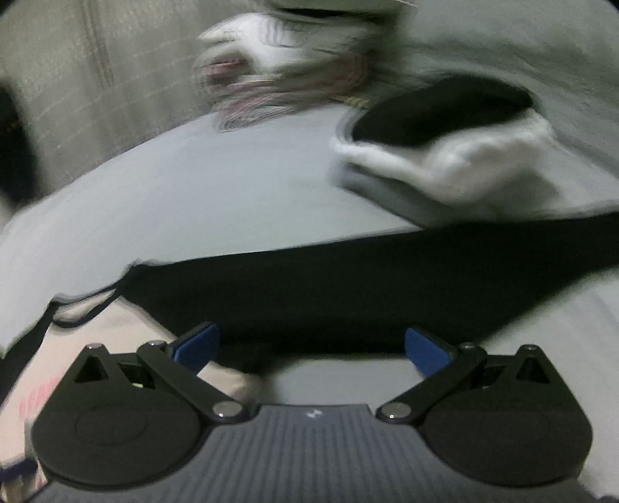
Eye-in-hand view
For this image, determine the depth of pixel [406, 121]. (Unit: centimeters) Roughly 18.7 centimeters.
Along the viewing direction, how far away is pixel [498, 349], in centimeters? Around 14.0 centimeters.
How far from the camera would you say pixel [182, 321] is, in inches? I'd estimate 8.3 inches.
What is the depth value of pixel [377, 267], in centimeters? Roughly 20.8 centimeters.
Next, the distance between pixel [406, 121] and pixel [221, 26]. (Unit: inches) They're about 40.4 inches apart.
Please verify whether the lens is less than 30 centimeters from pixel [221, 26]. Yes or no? no
